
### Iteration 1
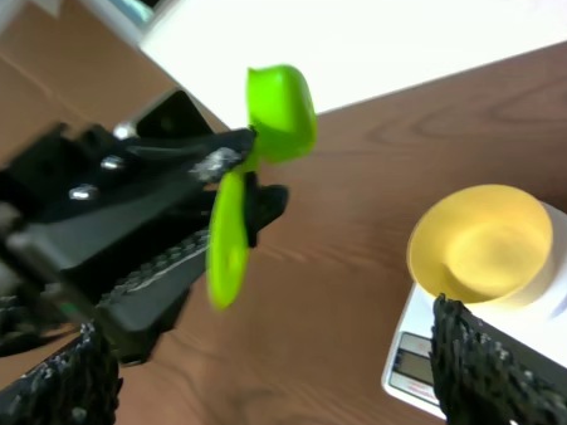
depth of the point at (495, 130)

The point at (495, 130) lies at roughly 0.533 meters from the camera.

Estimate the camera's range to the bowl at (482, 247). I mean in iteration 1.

From the look of it, the bowl at (482, 247) is 0.402 meters from the camera.

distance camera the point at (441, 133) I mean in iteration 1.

Measured from the camera, the point at (441, 133) is 0.597 meters away.


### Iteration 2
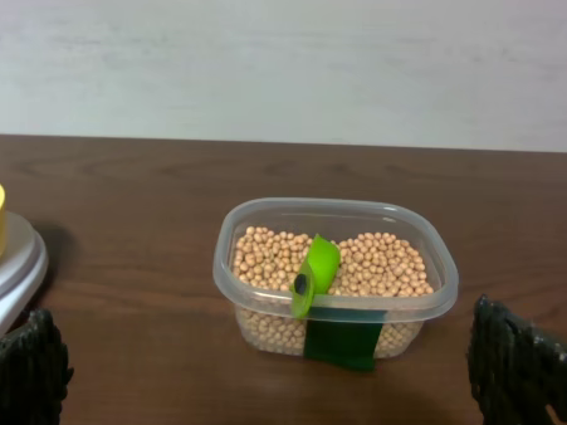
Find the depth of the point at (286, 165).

The camera's distance to the point at (286, 165) comes out to 0.556 meters.

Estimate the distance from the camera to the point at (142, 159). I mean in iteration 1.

The camera sees the point at (142, 159) at a depth of 0.164 meters.

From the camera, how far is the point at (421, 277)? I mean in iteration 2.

The depth at the point at (421, 277) is 0.290 meters.

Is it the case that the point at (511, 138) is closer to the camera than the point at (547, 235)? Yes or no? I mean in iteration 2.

no

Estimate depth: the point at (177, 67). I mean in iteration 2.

The camera sees the point at (177, 67) at a depth of 0.552 meters.

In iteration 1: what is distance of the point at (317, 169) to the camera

The point at (317, 169) lies at roughly 0.772 meters from the camera.

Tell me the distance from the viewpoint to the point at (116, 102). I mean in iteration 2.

The point at (116, 102) appears at a camera distance of 0.573 meters.

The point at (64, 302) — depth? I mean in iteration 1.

The point at (64, 302) is at a depth of 0.149 meters.

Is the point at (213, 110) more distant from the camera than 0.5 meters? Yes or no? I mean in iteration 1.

yes

